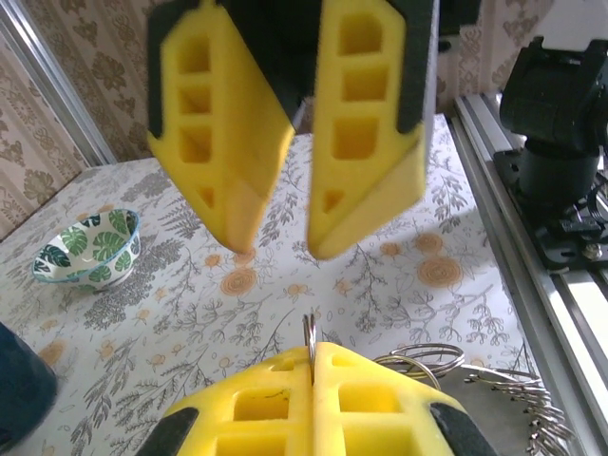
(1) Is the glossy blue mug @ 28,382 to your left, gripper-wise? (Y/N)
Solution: Y
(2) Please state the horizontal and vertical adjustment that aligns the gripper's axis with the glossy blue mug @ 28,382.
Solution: Left 231 mm; down 174 mm
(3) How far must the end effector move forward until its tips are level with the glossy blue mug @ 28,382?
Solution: About 146 mm
